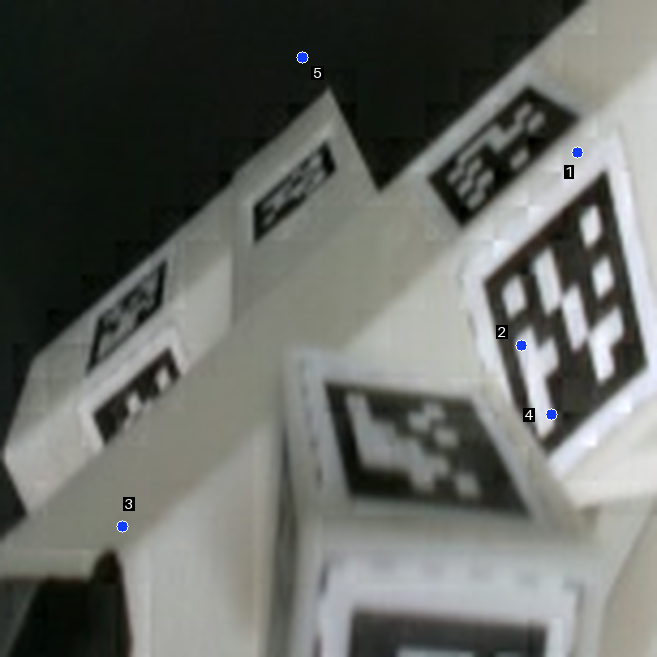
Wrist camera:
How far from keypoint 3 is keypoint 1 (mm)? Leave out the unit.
68

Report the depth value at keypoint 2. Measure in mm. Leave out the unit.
92

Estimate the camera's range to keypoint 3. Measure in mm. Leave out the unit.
96

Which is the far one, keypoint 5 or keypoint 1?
keypoint 5

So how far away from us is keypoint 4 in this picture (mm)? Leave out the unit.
94

